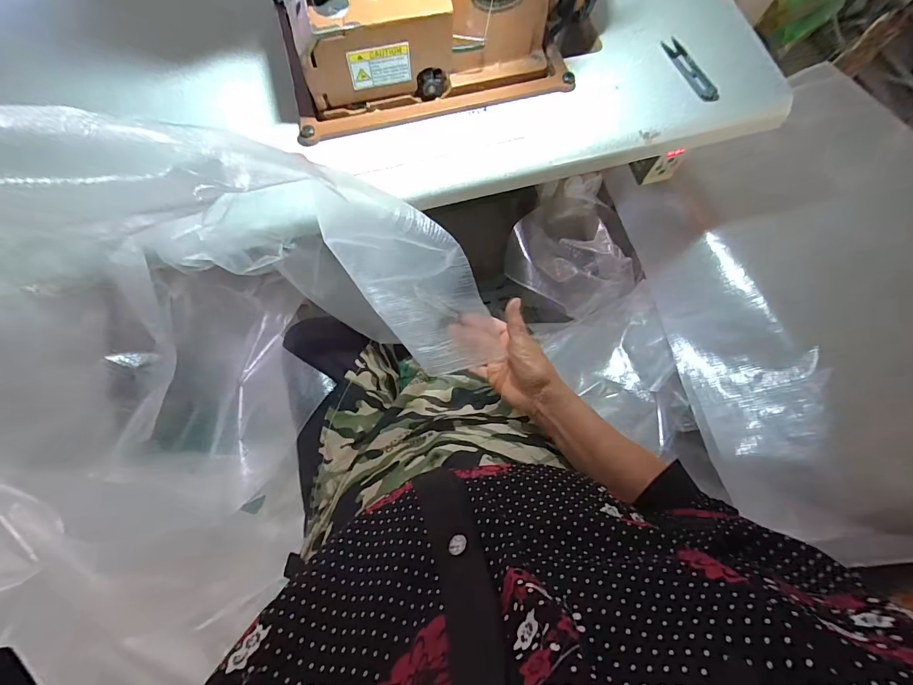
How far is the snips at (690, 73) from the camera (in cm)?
47.2
